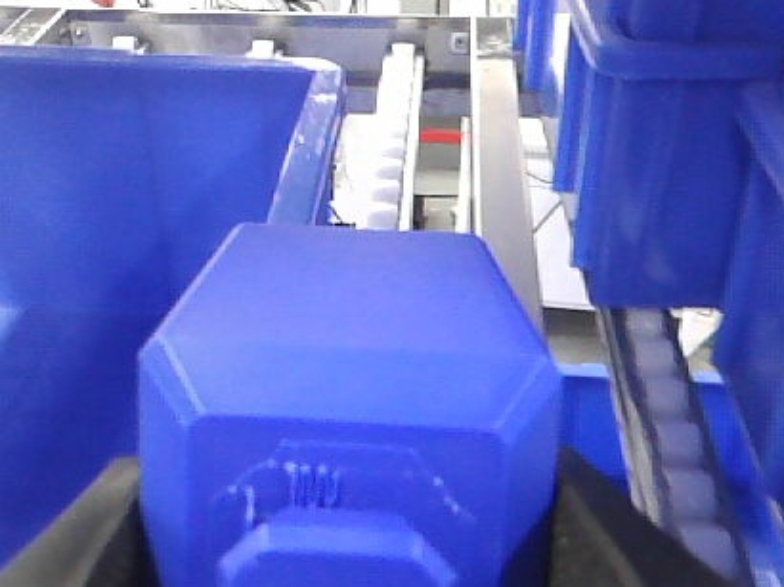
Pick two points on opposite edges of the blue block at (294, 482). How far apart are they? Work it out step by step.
Physical size ≈ 4.3 cm
Endpoints: (145, 474), (552, 496)
Apparent size = √((552 − 145)² + (496 − 474)²) = 408 px
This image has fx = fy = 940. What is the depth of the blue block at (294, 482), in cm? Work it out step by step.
Depth = focal length × physical size / apparent size = 940 × 4.3 / 408 = 9.9 cm
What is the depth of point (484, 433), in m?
0.090
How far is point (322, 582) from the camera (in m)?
0.089
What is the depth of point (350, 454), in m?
0.090
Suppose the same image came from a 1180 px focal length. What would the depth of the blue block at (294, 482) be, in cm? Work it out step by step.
Depth = focal length × physical size / apparent size = 1180 × 4.3 / 408 = 12.4 cm
